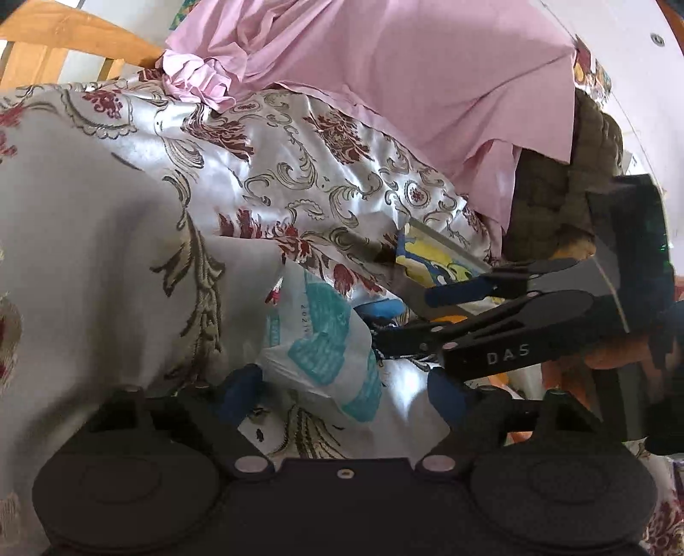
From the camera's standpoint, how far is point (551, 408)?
0.247 ft

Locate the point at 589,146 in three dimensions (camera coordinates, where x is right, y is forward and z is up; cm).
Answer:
(70.3, 64.8, 42.9)

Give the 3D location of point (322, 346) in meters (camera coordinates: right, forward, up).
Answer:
(-0.011, 0.142, -0.023)

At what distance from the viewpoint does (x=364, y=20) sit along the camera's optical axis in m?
0.72

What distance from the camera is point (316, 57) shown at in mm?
749

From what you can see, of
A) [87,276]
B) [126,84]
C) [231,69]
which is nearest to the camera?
[87,276]

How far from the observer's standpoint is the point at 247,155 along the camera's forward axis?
0.41 m

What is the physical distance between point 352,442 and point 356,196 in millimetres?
438

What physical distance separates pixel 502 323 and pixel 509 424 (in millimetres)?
77

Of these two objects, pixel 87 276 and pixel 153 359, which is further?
pixel 153 359

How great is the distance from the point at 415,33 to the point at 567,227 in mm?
780

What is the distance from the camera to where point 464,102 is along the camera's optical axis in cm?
91.3

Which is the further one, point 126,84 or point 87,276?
point 126,84

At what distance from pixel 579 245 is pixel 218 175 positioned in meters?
0.90

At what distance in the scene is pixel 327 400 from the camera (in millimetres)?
135

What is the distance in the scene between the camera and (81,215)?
0.224ft

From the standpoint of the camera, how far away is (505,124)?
753 mm

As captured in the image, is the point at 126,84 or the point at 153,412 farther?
the point at 126,84

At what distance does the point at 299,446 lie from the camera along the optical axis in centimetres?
12.0

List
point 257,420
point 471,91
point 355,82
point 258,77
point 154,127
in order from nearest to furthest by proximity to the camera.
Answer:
point 257,420 < point 154,127 < point 258,77 < point 355,82 < point 471,91

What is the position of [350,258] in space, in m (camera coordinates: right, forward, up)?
(0.005, 0.403, 0.045)

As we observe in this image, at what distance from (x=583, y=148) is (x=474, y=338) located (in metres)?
0.93

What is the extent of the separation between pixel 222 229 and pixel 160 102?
0.511ft
